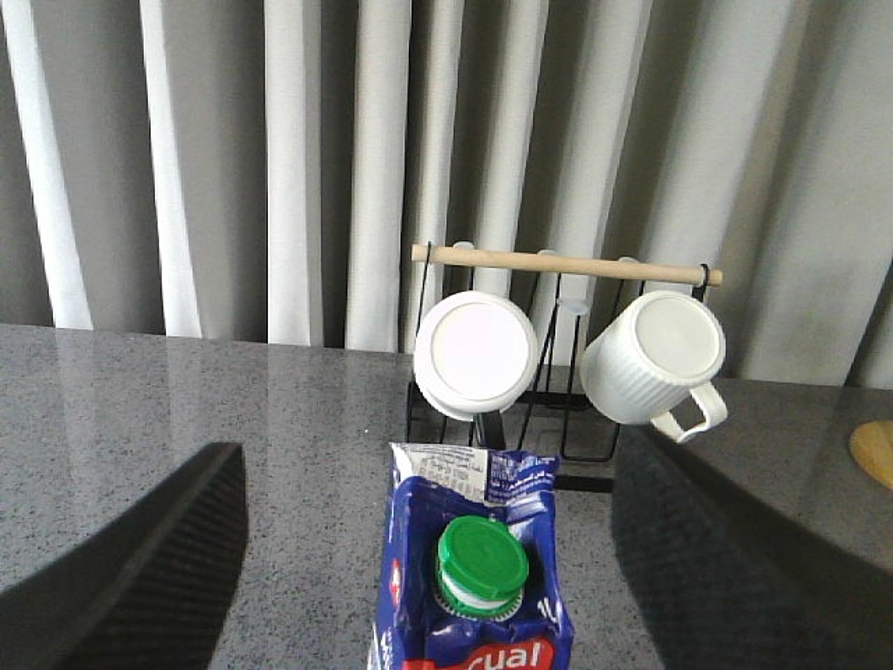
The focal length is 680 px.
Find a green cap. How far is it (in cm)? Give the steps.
Position in the image: (482, 563)
Opposite edges: (482, 517), (482, 619)
Size in pixels = 619 − 517 = 102 px
Actual size ≈ 3.2 cm
Depth = focal length × actual size / size in pixels = 680 × 3.2 / 102 = 21.3 cm
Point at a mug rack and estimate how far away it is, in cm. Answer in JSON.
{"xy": [558, 401], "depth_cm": 66.2}
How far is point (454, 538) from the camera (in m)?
0.226
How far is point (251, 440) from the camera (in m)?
0.579
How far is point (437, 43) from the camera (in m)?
0.599
